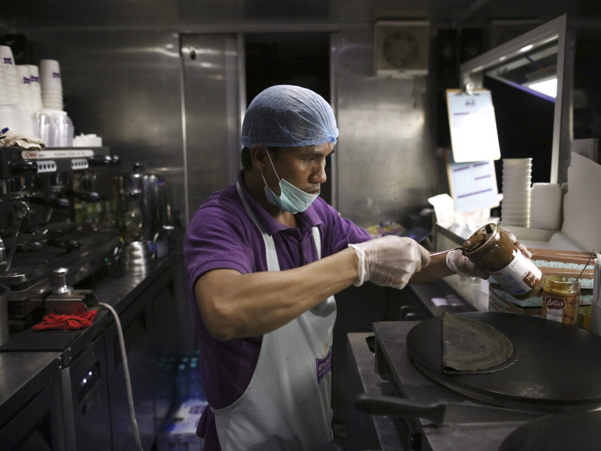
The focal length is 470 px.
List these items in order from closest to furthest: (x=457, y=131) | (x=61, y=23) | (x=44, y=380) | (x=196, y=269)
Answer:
(x=196, y=269) → (x=44, y=380) → (x=457, y=131) → (x=61, y=23)

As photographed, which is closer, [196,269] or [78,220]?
[196,269]

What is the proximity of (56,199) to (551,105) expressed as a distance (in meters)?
2.55

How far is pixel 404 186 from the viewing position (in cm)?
349

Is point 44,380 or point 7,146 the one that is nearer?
point 44,380

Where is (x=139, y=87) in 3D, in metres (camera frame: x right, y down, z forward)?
(-1.17, -1.00, 3.47)

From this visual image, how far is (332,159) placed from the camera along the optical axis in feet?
11.5

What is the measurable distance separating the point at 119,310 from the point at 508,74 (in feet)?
8.28

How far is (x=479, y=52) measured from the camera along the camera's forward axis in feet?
10.0

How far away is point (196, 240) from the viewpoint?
1184 mm

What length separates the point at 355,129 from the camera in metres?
3.43

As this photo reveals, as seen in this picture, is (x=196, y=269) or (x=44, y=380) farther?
(x=44, y=380)

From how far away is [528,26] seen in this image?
2260 mm

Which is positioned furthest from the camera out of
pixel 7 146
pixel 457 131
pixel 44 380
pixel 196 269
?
pixel 457 131

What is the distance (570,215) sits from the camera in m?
1.77

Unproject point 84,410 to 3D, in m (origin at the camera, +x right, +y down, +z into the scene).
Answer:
(-0.86, 0.74, 1.90)

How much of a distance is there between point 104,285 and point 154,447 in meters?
1.00

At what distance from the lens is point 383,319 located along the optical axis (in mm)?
3059

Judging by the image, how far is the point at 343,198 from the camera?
3504 millimetres

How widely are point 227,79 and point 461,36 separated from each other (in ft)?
5.48

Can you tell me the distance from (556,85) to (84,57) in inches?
122

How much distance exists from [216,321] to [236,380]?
0.36m

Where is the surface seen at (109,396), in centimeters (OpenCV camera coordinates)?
(-87, 78, 217)
